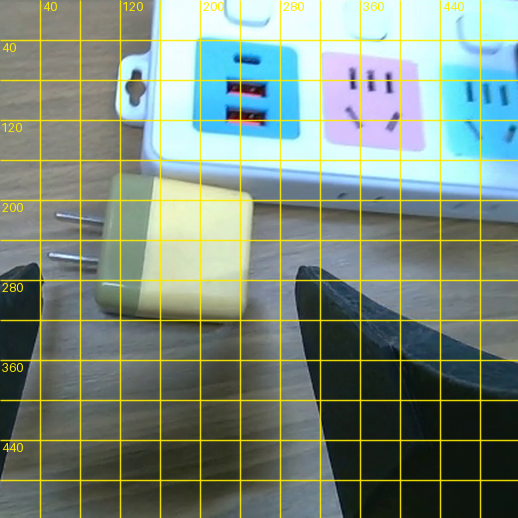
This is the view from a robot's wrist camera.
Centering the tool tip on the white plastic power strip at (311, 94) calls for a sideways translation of 4.6cm to the right.
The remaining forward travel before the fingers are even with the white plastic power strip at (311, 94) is 5.5cm.
